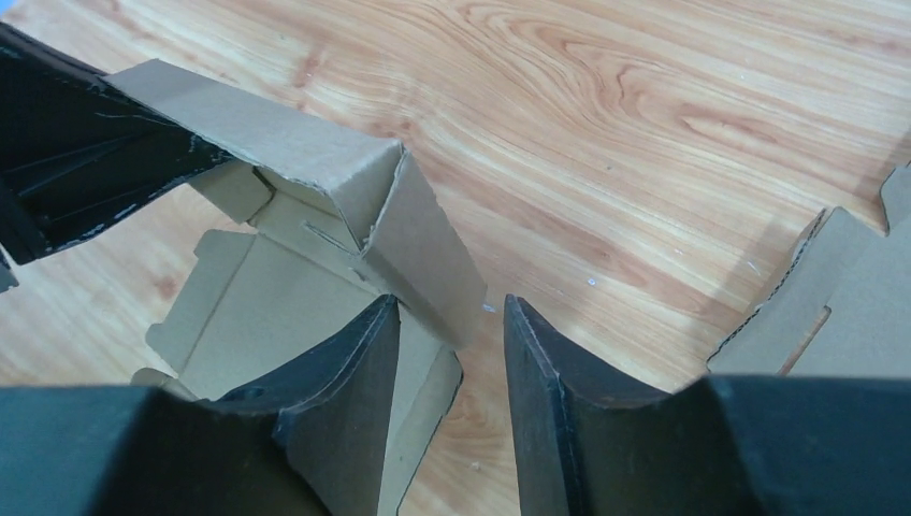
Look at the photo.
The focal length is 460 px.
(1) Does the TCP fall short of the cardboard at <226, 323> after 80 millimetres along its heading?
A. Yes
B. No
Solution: B
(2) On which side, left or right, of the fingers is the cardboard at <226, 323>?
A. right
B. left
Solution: B
